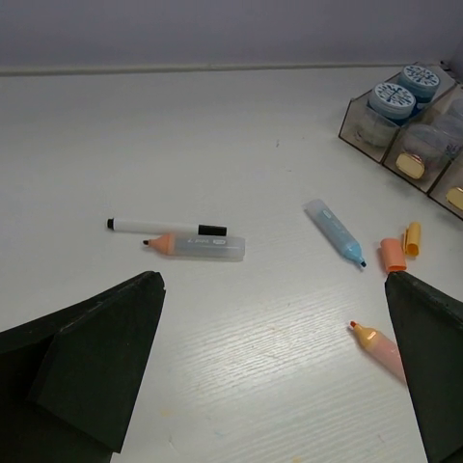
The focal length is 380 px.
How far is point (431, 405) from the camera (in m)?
0.11
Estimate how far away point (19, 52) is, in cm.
52.3
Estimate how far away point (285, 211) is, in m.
0.45
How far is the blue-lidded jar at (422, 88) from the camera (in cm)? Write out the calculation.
Physical size ~ 6.9 cm
Edges: (411, 64), (429, 103)
Apparent size = sqrt((429 - 411)**2 + (103 - 64)**2) = 43 px
Distance from the camera = focal length * physical size / apparent size = 380 * 6.9 / 43 = 61.0 cm
